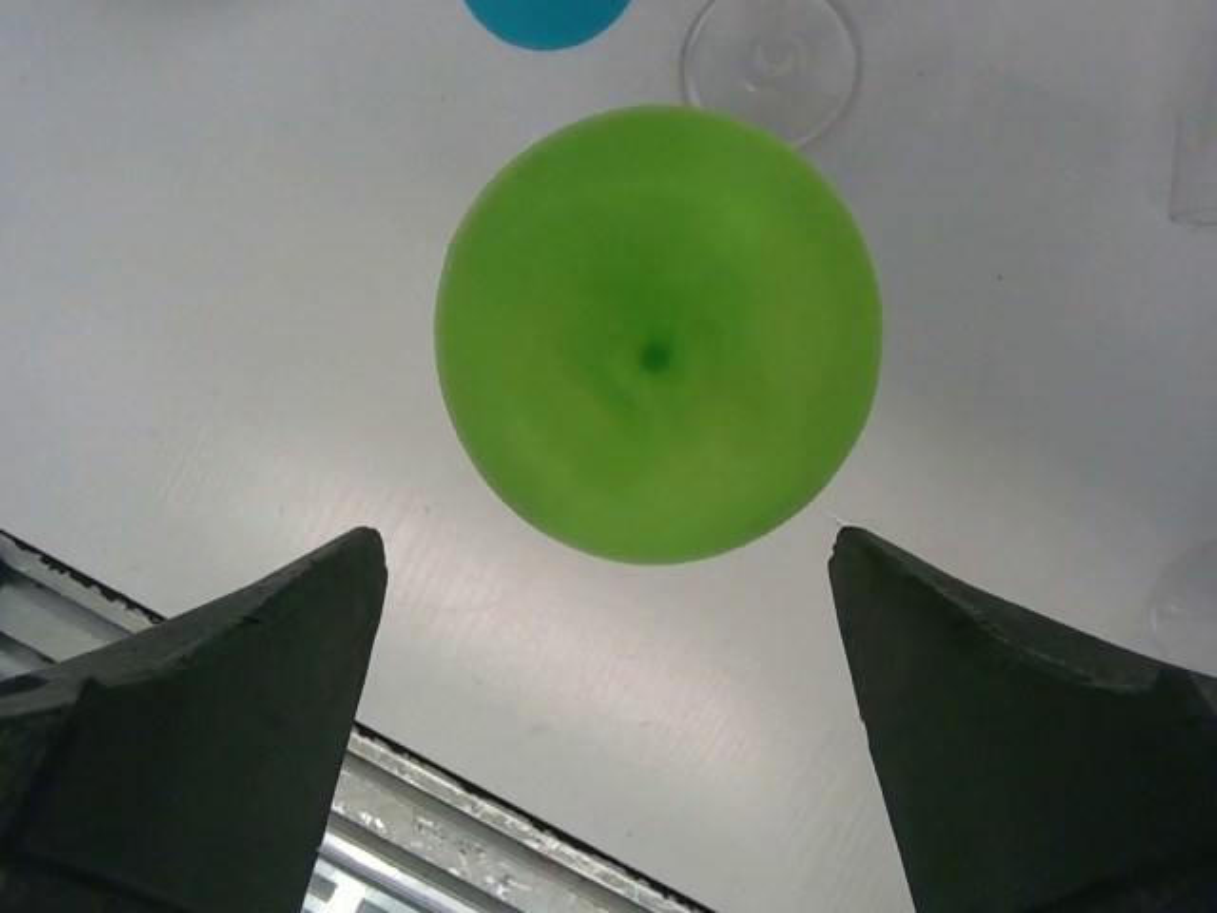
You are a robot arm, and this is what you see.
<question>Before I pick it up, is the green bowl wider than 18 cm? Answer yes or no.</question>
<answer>No.</answer>
